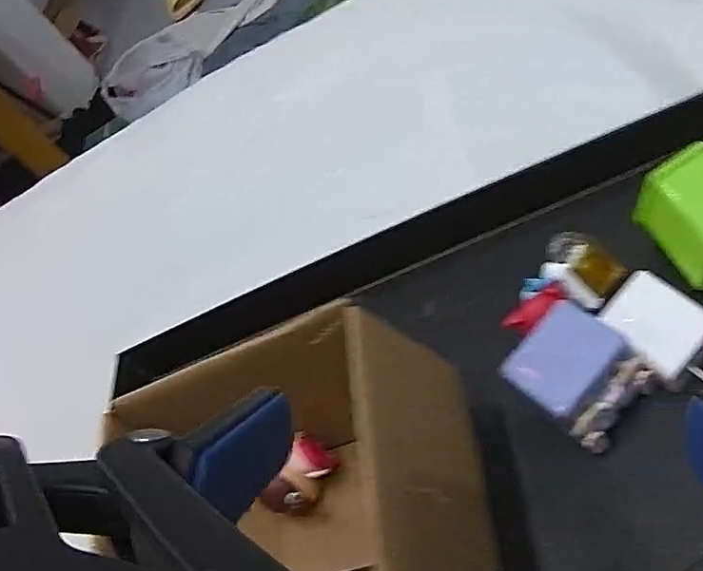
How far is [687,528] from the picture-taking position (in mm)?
241

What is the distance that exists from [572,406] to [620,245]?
0.101 meters

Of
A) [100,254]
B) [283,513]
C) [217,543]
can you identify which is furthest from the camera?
[100,254]

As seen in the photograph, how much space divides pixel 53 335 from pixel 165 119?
0.712ft

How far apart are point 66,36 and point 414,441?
1900mm

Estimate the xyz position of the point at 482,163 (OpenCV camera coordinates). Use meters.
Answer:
(0.074, -0.069, 0.394)

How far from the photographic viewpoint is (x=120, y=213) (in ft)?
1.914

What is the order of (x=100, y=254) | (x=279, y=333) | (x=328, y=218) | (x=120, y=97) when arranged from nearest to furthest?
(x=279, y=333), (x=328, y=218), (x=100, y=254), (x=120, y=97)

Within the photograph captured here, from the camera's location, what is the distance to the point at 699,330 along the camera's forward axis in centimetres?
26.0

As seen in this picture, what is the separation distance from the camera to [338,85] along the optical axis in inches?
19.90

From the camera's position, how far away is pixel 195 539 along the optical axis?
0.237ft

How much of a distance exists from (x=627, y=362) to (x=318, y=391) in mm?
127

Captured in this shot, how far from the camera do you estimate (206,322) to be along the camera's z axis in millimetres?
414

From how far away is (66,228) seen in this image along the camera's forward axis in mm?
625

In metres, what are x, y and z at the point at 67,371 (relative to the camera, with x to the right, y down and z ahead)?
(-0.221, 0.068, 0.514)

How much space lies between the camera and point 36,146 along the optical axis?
1.268m

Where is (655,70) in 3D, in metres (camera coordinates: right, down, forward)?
(0.167, -0.120, 0.355)

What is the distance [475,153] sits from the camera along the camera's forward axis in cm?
40.1

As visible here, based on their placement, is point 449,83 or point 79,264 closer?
point 449,83

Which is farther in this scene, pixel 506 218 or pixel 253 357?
pixel 506 218

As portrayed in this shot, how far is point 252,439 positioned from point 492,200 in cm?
26.1

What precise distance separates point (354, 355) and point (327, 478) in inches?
4.36
